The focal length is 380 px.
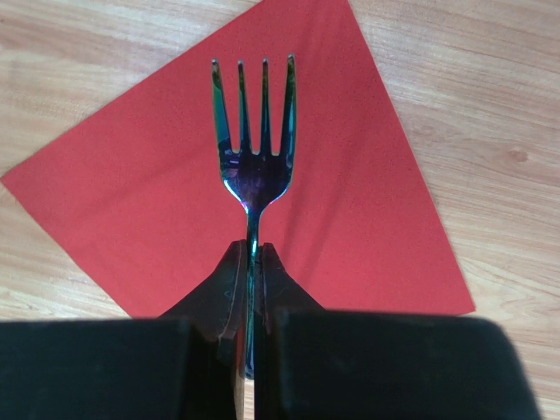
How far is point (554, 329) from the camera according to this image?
0.236 m

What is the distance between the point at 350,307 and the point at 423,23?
15.6 centimetres

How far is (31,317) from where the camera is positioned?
0.255 meters

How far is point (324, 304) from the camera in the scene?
233mm

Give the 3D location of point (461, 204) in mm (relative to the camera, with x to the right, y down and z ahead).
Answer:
(90, -3, 194)

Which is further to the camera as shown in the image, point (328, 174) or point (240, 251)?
point (328, 174)

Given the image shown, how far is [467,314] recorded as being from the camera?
0.765 ft

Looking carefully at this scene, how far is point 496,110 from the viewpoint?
0.557ft

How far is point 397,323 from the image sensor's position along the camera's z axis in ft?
0.113

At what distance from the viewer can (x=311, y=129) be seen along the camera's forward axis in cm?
17.6

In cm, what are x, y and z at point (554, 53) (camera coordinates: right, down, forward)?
(10.9, -6.2, 15.7)

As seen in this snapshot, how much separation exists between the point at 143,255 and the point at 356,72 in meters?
0.154

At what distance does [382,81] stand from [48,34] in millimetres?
149

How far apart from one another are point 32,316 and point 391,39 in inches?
11.17

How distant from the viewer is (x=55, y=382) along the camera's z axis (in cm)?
2.9

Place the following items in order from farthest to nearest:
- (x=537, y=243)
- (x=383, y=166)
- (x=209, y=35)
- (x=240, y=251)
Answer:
(x=537, y=243), (x=383, y=166), (x=209, y=35), (x=240, y=251)

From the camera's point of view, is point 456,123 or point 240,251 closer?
point 240,251
